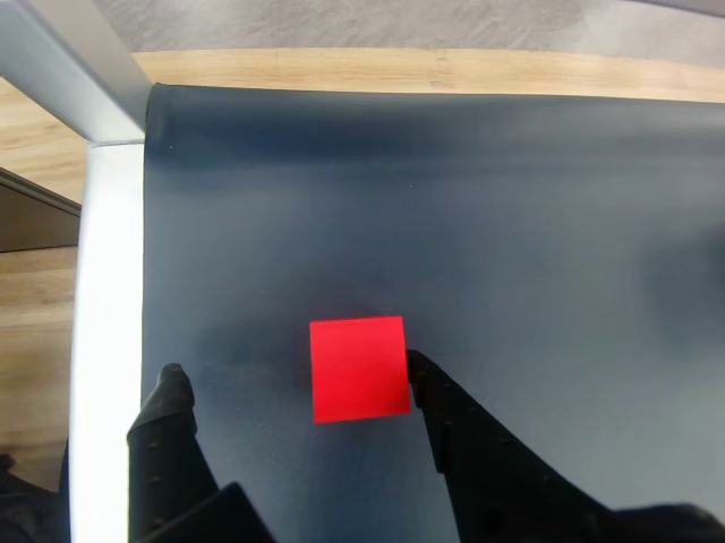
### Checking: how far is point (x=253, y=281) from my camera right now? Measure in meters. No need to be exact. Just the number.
0.15

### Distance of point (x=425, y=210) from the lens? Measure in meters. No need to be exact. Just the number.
0.16

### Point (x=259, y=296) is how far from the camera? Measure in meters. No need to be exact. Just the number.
0.15

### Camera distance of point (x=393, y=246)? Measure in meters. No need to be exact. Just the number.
0.16

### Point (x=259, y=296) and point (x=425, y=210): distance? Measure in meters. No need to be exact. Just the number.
0.10

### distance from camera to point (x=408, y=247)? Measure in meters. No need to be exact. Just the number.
0.16

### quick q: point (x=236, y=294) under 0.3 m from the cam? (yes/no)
Yes

